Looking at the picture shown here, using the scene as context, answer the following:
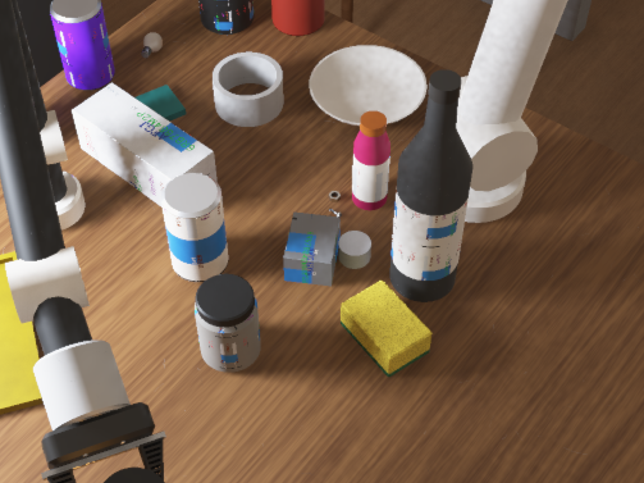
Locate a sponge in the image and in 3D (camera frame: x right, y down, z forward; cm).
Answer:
(386, 328), at (6.9, 9.4, 117.0)

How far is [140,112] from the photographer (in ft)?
4.393

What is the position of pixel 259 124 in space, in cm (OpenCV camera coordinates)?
(-8.2, -15.2, 142.0)

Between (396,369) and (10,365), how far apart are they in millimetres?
421

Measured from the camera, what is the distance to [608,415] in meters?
1.146

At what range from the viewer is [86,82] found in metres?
1.448

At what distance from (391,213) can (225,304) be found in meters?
0.295

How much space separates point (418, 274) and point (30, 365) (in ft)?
1.435

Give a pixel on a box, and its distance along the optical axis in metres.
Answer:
[138,142], 1.305 metres

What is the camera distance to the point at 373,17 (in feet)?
9.092

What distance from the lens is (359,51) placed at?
147.7 centimetres

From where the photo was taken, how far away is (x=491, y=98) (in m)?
1.201

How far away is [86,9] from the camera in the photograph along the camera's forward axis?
1.381 metres

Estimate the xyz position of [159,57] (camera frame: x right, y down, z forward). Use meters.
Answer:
(-0.225, -0.255, 1.507)

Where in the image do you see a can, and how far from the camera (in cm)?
(82, 39), 139.2 cm

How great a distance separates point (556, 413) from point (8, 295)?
62.6cm

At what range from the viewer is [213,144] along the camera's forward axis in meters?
1.400
